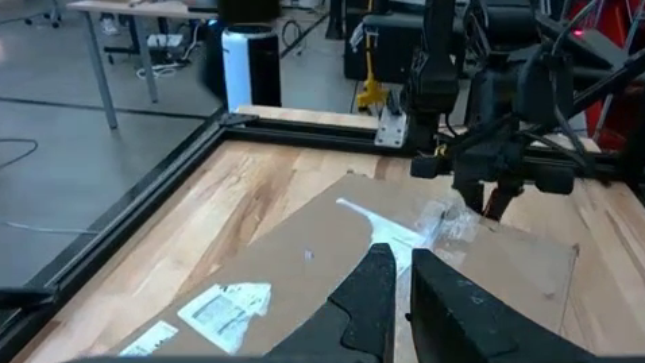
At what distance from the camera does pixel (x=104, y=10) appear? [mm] 2548 millimeters
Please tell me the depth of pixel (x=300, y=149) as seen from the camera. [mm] 814 millimeters
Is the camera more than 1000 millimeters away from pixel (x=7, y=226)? yes
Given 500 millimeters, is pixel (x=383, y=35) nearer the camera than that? no
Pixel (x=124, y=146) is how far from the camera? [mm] 2730 millimeters
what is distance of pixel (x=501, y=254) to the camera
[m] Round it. 0.36 meters
